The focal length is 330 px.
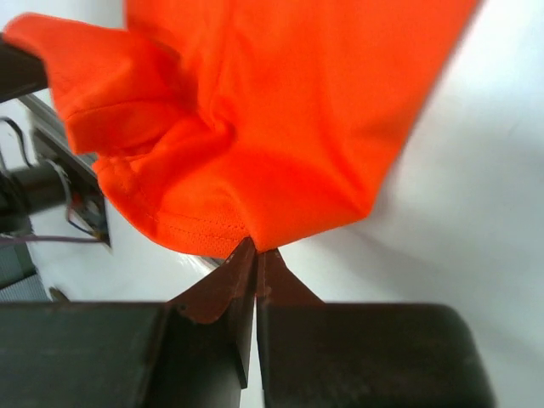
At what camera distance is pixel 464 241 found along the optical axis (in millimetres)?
159

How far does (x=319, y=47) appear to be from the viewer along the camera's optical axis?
168 mm

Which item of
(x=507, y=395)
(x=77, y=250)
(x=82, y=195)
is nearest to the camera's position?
(x=507, y=395)

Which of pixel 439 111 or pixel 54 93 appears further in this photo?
pixel 54 93

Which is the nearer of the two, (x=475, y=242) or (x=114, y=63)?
(x=475, y=242)

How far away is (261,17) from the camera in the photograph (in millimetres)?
182

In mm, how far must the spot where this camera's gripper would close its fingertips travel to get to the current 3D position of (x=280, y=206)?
22

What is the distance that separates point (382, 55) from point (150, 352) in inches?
6.19

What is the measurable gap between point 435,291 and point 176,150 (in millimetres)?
166

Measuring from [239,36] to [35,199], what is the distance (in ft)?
1.21

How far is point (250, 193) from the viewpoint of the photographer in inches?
6.30

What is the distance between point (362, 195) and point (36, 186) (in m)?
0.42

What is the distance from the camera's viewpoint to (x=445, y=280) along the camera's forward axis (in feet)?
0.56

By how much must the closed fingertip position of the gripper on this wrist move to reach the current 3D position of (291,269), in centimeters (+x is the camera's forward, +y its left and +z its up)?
(9.6, -2.1, -2.8)

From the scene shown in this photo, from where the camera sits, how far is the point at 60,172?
1.451ft

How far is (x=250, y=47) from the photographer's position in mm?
192

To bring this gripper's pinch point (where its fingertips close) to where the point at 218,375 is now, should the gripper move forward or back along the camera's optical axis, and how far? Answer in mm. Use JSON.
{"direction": "back", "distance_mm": 89}

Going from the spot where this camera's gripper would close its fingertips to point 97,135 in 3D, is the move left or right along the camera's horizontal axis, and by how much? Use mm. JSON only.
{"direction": "left", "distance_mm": 99}

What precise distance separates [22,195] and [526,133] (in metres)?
0.49

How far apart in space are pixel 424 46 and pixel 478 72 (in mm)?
24

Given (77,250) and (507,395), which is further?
(77,250)

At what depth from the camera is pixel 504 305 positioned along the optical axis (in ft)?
0.52

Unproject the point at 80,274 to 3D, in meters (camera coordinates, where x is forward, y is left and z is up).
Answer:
(0.634, 0.369, -0.125)

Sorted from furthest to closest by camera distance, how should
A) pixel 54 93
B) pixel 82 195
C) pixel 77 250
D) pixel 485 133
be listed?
pixel 77 250
pixel 82 195
pixel 54 93
pixel 485 133

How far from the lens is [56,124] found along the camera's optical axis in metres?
0.43

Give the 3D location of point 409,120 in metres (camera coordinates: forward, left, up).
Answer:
(0.153, -0.063, 0.041)

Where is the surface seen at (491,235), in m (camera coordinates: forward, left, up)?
(0.150, -0.100, -0.012)
